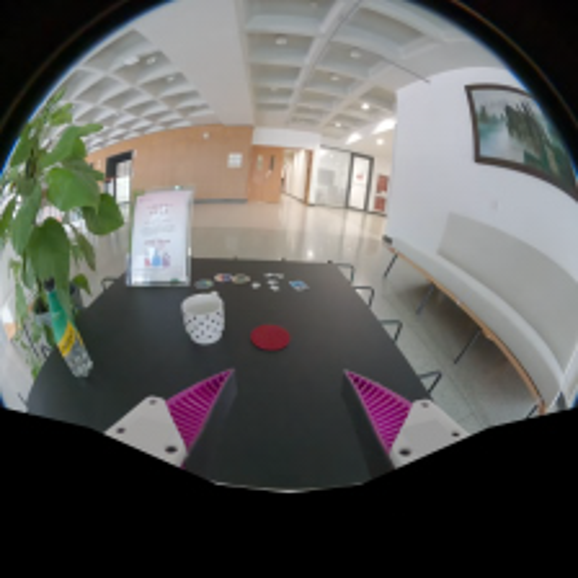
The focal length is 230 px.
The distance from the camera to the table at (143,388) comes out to 311 mm.
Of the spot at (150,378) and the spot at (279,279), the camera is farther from the spot at (279,279).
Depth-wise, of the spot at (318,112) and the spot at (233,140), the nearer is the spot at (318,112).
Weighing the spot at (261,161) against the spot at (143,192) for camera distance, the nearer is the spot at (143,192).
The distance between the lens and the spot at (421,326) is 1288 mm.
